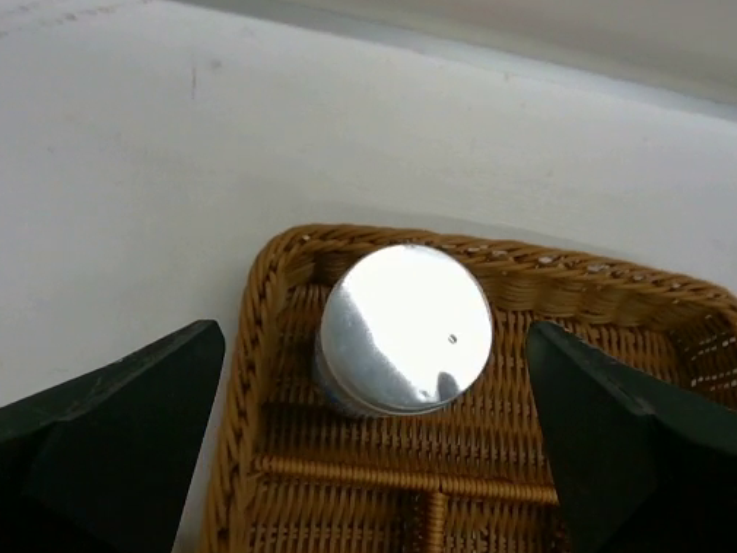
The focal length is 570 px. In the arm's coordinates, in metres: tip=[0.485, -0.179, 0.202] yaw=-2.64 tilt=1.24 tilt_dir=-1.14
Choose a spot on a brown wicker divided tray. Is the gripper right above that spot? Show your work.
Brown wicker divided tray: pixel (428, 511)
Going straight down, the gripper lands at: (351, 364)
Offset right in the picture ≈ 0.050 m
Offset up in the picture ≈ -0.050 m
Picture right, in the arm's axes = (cos(yaw), sin(yaw)) = (cos(-2.64), sin(-2.64)) = (-0.877, -0.481)
Picture up, in the arm's axes = (-sin(yaw), cos(yaw)) = (0.481, -0.877)
Move = offset right × picture right + offset up × picture up = 0.050 × (-0.877, -0.481) + (-0.050) × (0.481, -0.877) = (-0.068, 0.020) m
New position = tip + move = (0.485, -0.179) + (-0.068, 0.020) = (0.417, -0.159) m
Length of the move = √((-0.068)² + 0.020²) = 0.071 m
Lined up (within 0.02 m)? 0.071 ≥ 0.02, so no
